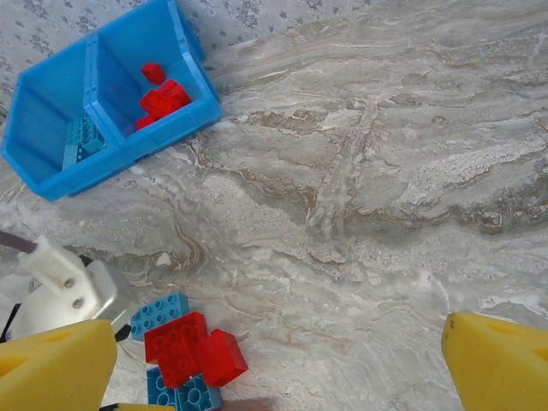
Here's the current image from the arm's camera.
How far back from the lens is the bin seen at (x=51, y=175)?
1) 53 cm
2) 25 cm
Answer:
1
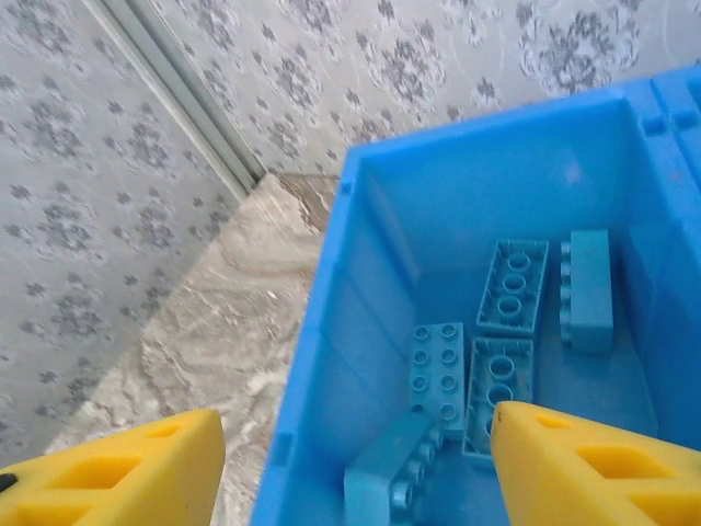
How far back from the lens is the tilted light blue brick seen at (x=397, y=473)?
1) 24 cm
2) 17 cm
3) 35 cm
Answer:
2
